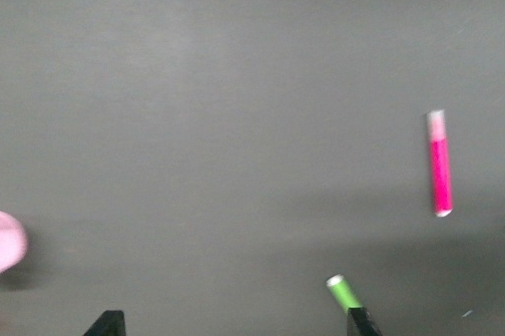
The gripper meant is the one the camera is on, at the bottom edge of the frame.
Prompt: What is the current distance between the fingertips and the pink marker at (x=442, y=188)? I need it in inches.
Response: Roughly 16 inches

